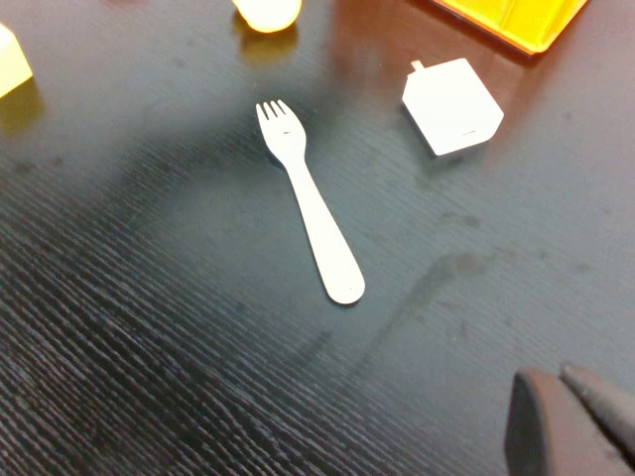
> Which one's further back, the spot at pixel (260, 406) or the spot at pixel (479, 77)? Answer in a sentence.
The spot at pixel (479, 77) is the farther one.
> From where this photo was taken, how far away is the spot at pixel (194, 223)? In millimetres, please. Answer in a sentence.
The camera is 366 mm from the spot at pixel (194, 223).
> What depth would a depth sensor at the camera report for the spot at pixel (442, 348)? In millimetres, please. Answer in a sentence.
It's 344 mm away.
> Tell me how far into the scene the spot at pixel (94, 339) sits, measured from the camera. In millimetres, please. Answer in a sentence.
That's 328 mm.
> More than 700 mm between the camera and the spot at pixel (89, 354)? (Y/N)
N.
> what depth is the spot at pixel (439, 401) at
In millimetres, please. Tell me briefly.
About 330 mm.
